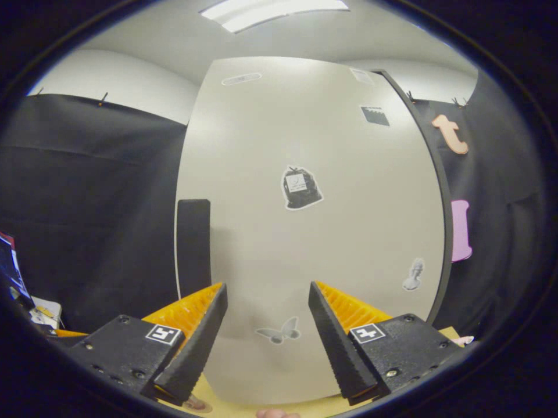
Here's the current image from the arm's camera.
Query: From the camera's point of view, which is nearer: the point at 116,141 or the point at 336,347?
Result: point at 336,347
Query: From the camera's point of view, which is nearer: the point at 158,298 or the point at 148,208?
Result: point at 158,298
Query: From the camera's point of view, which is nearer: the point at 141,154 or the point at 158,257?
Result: point at 158,257
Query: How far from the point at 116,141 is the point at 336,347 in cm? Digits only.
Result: 133.3
